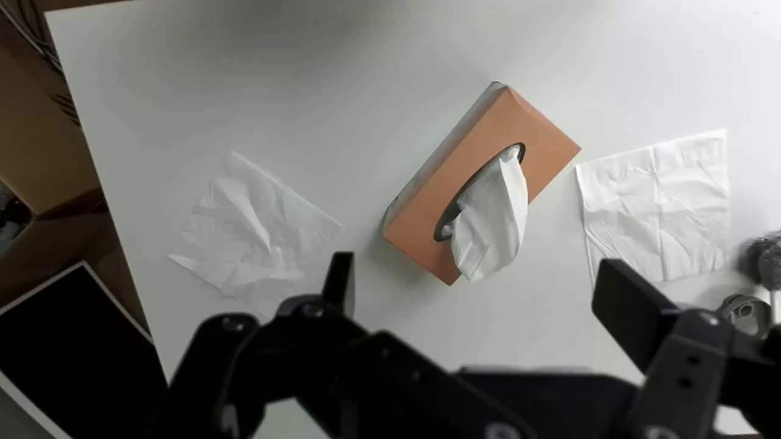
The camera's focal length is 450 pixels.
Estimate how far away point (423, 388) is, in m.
0.082
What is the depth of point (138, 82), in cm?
64.9
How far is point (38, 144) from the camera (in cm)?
107.7
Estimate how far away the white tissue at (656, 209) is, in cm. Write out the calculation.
Actual size ≈ 20.6 cm
Endpoints: (584, 220), (728, 200)
Size in the image = √((728 - 584)² + (220 - 200)²) = 145 px
Depth = focal length · actual size / size in the image = 450 · 20.6 / 145 = 63.9 cm
